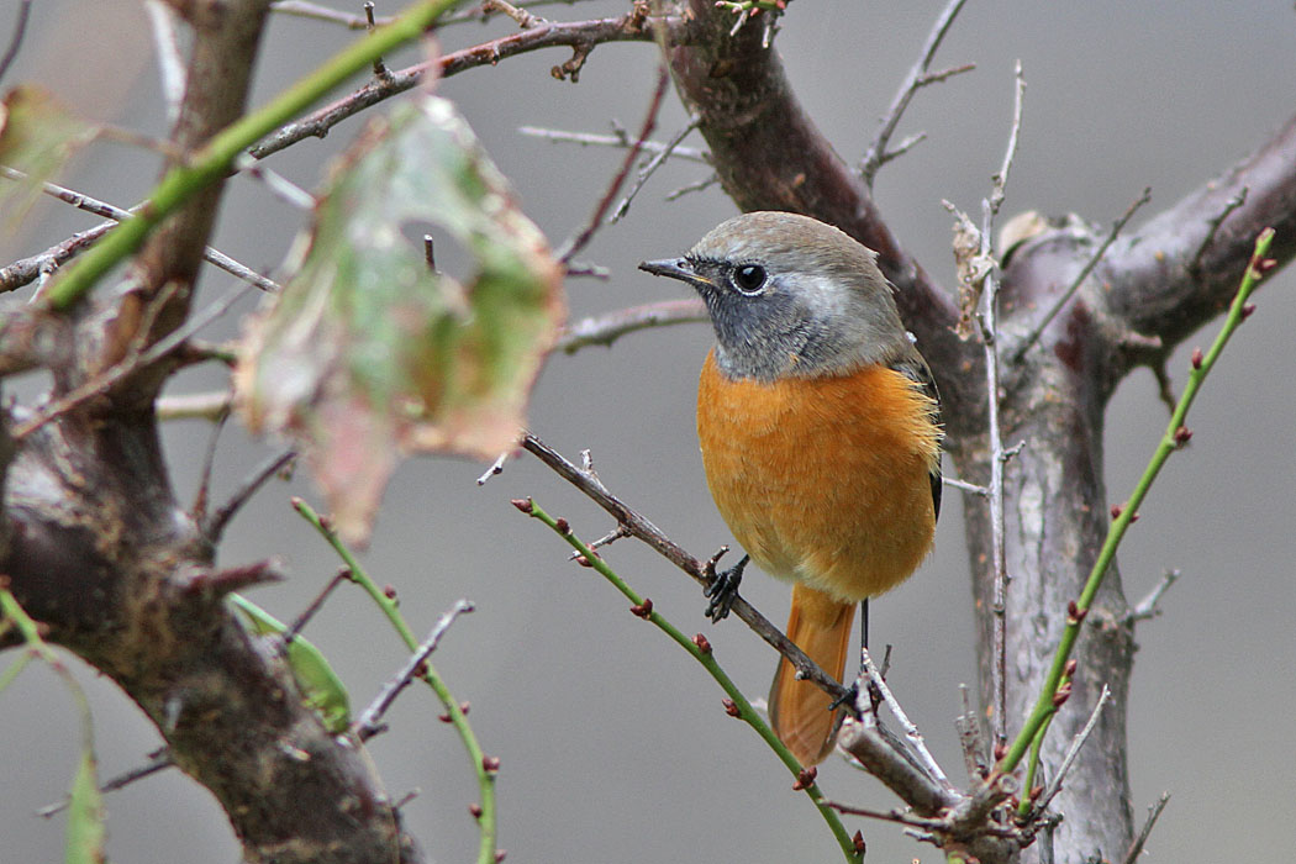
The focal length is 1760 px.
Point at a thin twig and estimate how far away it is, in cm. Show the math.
Pixel: (994, 427)
Edge pixels: (994, 743), (1020, 64)
Size in the image = sqrt((1020 - 994)^2 + (743 - 64)^2) = 679 px
Real size: about 15.0 cm
Distance = focal length * real size / size in the image = 1760 * 15.0 / 679 = 38.9 cm
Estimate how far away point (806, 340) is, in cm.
51.4
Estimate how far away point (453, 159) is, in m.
0.240
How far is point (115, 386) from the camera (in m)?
0.266
